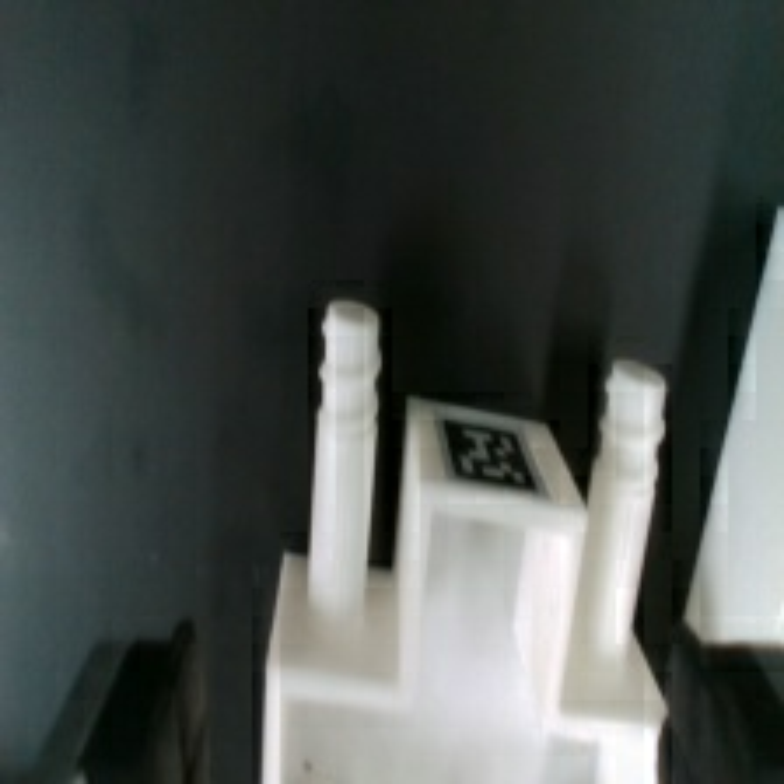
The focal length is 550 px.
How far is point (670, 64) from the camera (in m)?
0.14
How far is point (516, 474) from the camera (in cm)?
13.3
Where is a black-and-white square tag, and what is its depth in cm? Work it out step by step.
Pixel: (481, 453)
Edge pixels: (445, 447), (528, 461)
Span in pixels = √((528 − 445)² + (461 − 447)²) = 84 px
Real span ≈ 2.1 cm
Depth = focal length × real span / span in pixels = 550 × 2.1 / 84 = 13.8 cm
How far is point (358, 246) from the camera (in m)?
0.14
